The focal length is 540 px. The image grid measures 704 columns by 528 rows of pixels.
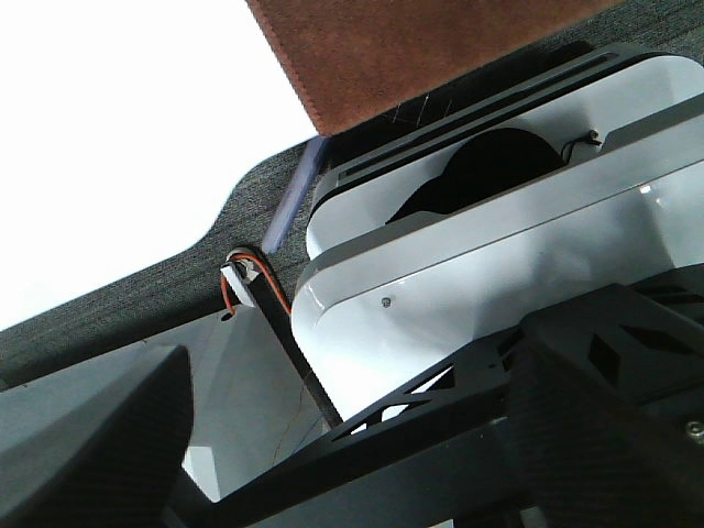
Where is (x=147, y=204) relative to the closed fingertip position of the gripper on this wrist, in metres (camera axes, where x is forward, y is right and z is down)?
(0.133, -0.094, -0.048)

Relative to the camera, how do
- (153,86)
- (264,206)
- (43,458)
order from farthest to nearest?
(264,206)
(153,86)
(43,458)

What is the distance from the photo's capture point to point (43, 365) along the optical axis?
117.7cm

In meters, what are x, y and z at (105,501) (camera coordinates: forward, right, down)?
(0.081, -0.036, 0.038)

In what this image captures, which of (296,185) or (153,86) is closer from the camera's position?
(153,86)

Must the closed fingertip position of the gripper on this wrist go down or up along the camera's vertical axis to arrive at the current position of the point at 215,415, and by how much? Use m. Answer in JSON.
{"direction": "down", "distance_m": 0.242}

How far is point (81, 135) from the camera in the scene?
0.788ft

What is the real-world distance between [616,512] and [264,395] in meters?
0.958

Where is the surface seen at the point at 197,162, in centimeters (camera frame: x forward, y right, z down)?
(24.4, -6.8, -3.5)

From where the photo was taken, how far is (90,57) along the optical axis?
0.740 feet

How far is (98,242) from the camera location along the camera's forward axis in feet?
0.864

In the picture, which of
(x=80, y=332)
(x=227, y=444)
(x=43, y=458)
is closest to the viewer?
(x=43, y=458)

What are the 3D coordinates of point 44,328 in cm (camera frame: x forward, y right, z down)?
(113.6, -63.3, 18.4)

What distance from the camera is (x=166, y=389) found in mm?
104

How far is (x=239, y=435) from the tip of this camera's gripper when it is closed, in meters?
0.830

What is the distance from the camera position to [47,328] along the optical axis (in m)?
1.135

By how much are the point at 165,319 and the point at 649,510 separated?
1133 millimetres

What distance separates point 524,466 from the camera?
0.374ft

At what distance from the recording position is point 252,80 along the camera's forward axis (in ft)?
0.747

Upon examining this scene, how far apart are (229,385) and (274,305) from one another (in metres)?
0.224

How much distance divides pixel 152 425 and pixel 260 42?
0.167m

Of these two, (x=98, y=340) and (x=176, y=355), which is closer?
(x=176, y=355)

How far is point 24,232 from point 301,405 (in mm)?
882

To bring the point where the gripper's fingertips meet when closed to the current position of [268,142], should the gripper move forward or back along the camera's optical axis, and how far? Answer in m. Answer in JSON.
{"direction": "forward", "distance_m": 0.118}

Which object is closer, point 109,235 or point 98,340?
point 109,235

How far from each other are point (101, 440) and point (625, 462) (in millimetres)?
75

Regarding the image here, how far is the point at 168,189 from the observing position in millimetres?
250
